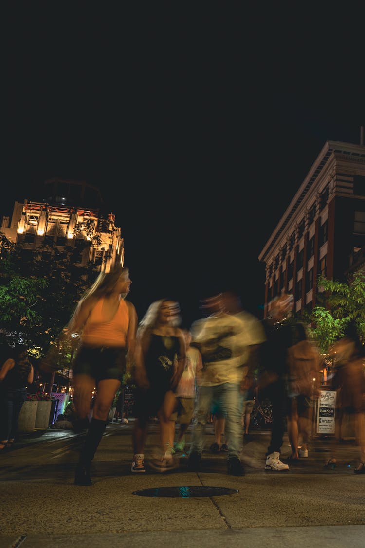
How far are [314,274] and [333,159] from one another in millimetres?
10474

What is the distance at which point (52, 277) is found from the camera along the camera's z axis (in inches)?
704

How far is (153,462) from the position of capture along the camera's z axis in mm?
5555

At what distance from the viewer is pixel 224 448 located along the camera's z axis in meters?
8.59

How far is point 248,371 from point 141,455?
2.06m

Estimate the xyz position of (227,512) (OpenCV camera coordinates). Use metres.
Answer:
(0.27, 1.46, 3.02)

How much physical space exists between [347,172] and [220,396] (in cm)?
3979

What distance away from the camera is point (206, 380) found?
5465 millimetres

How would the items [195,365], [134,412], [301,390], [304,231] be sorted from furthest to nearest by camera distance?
1. [304,231]
2. [195,365]
3. [301,390]
4. [134,412]

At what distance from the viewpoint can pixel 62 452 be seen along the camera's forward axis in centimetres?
741

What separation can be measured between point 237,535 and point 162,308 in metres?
3.29

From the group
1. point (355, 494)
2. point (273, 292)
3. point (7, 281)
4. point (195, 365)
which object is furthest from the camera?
point (273, 292)

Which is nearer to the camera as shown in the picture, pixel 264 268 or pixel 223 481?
pixel 223 481

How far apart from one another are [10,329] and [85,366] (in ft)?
38.8

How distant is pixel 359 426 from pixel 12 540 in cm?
471

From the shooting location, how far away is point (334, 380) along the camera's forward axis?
6.47 m

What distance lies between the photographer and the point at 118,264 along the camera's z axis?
4758 millimetres

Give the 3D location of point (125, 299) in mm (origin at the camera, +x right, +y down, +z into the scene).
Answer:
(-564, 257, 4906)

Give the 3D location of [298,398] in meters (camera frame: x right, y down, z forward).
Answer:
(1.72, 1.85, 7.32)

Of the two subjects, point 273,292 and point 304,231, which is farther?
point 273,292

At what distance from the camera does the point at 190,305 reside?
251 feet

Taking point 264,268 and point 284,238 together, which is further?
point 264,268

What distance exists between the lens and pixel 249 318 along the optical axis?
5727 mm
